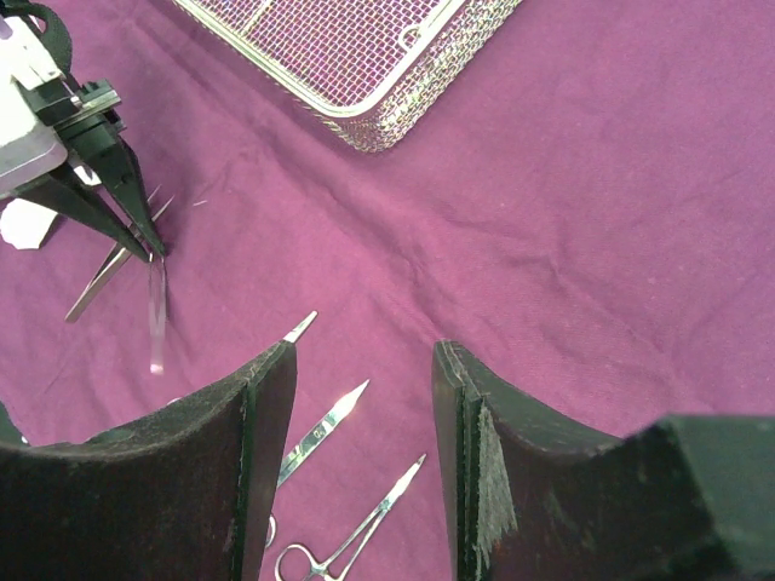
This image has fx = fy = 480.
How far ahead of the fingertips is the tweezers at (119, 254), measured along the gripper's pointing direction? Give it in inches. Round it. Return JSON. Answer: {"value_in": 7}
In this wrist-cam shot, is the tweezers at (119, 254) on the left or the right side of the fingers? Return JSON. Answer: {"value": "left"}
